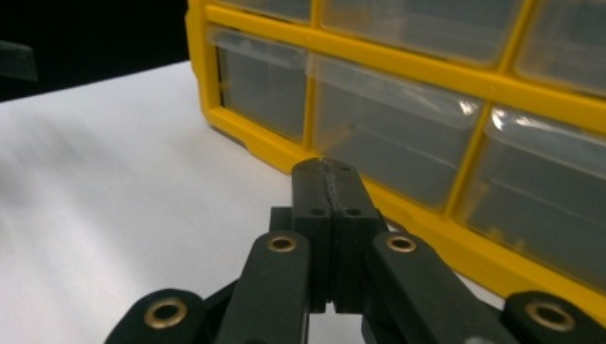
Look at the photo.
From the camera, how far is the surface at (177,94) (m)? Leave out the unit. 0.438
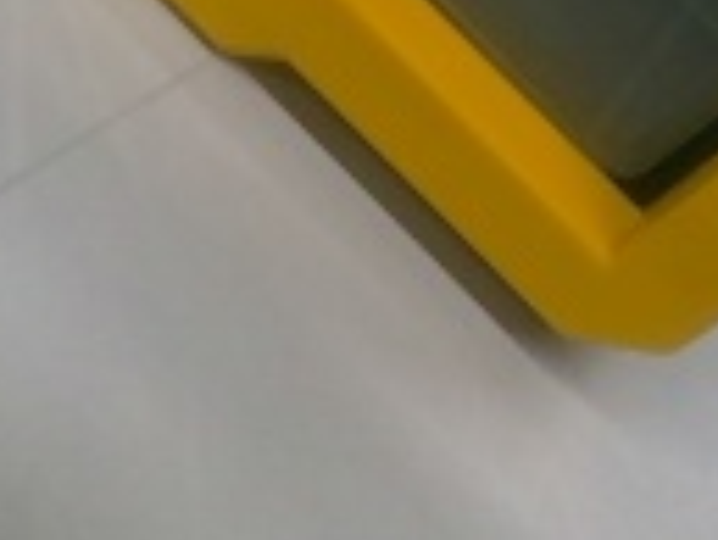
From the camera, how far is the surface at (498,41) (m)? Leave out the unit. 0.176
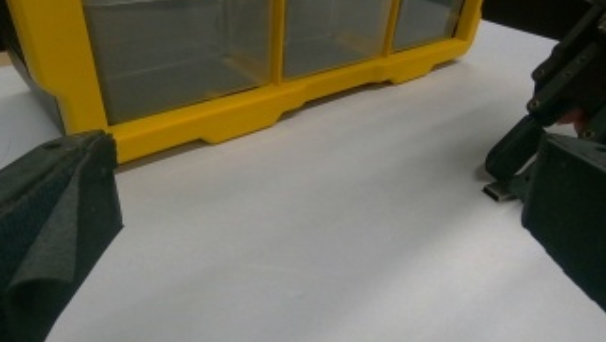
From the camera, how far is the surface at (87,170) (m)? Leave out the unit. 0.077
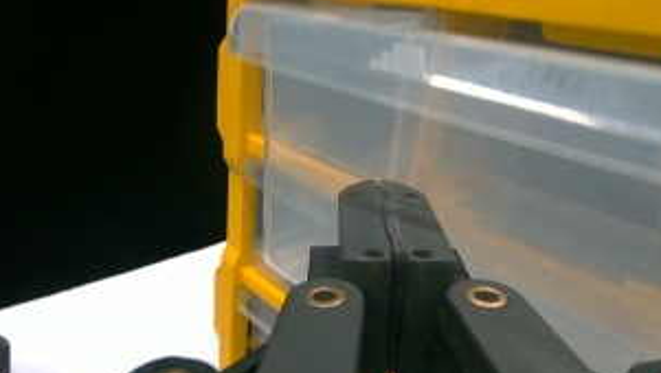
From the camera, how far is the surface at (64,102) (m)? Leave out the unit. 0.963
